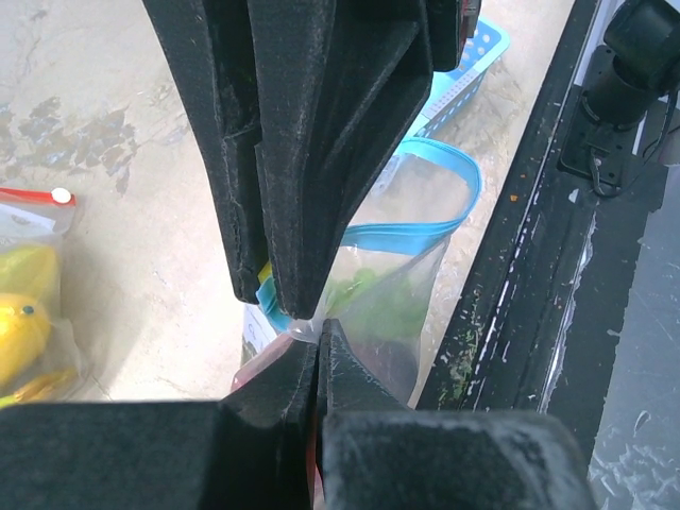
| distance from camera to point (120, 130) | 47 cm |
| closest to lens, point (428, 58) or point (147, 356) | point (428, 58) |
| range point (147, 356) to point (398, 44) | 36 cm |
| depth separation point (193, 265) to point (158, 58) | 10 cm |
